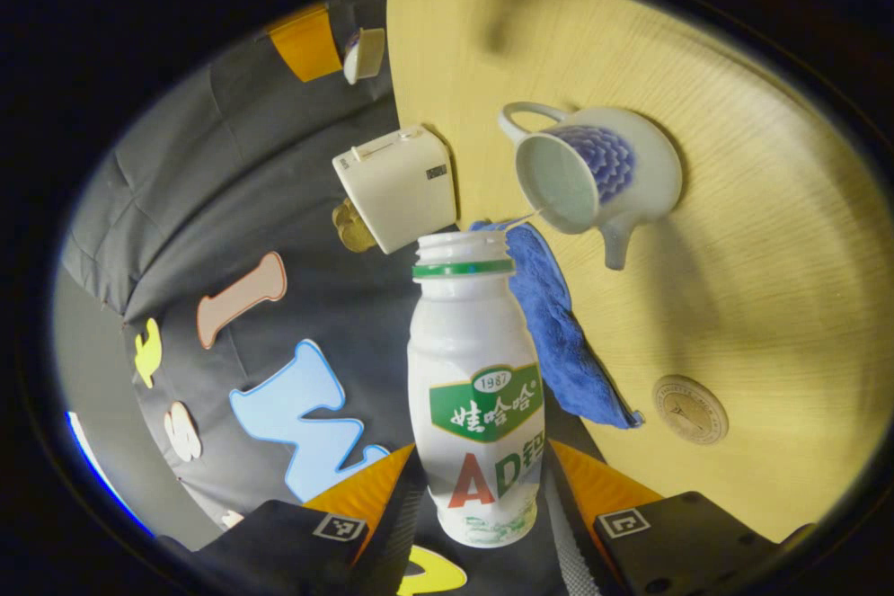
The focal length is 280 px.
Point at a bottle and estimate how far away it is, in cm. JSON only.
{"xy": [472, 357], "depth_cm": 8.6}
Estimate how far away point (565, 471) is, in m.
0.096
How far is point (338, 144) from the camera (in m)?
0.498
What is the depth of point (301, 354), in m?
0.452
